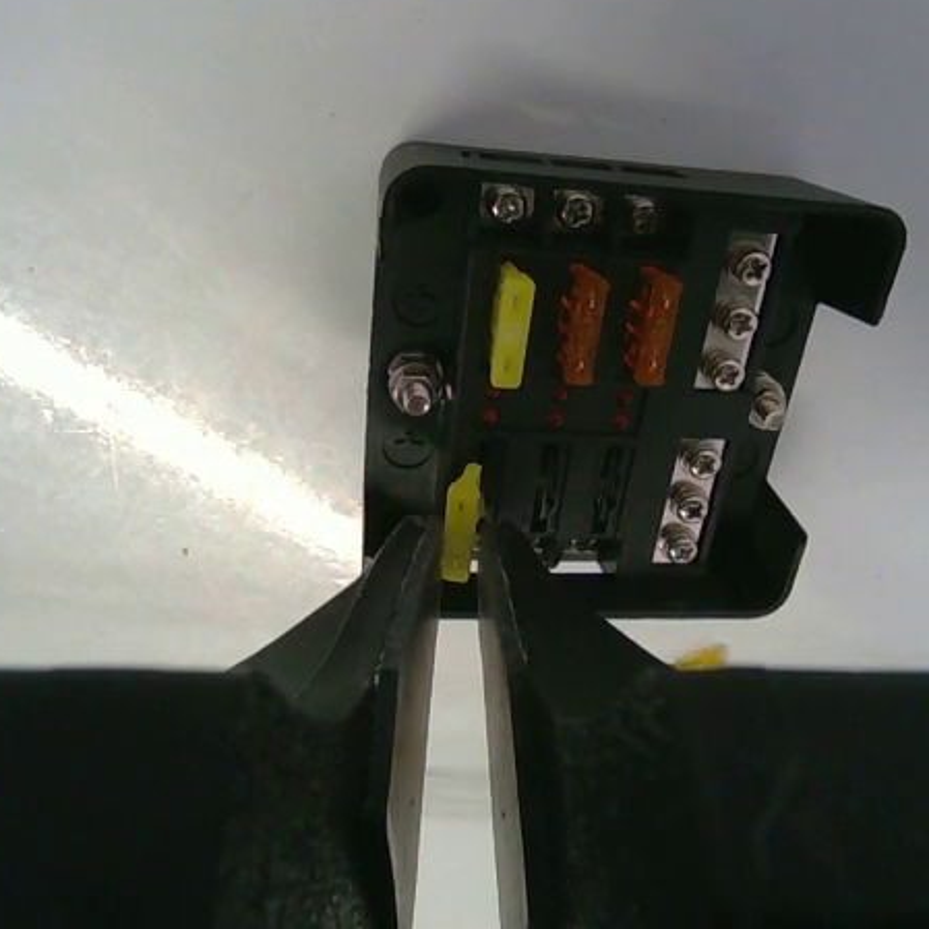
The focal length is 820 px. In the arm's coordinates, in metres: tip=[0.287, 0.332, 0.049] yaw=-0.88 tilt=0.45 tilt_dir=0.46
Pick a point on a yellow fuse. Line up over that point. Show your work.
Yellow fuse: at (512, 319)
Where the gripper would land: (441, 526)
Gap right in the picture ≈ 0.013 m
Gap up in the picture ≈ 0.040 m
Picture right, in the arm's axes = (cos(yaw), sin(yaw)) = (cos(-0.88), sin(-0.88)) = (0.637, -0.771)
Picture up, in the arm's axes = (-sin(yaw), cos(yaw)) = (0.771, 0.637)
Move = gap right × picture right + gap up × picture up = 0.013 × (0.637, -0.771) + 0.040 × (0.771, 0.637) = (0.039, 0.015) m
Target = tip + move = (0.287, 0.332) + (0.039, 0.015) = (0.326, 0.347) m
Distance to move = √(0.039² + 0.015²) = 0.042 m
Lined up before moving (within 0.02 m)? 0.042 ≥ 0.02, so no
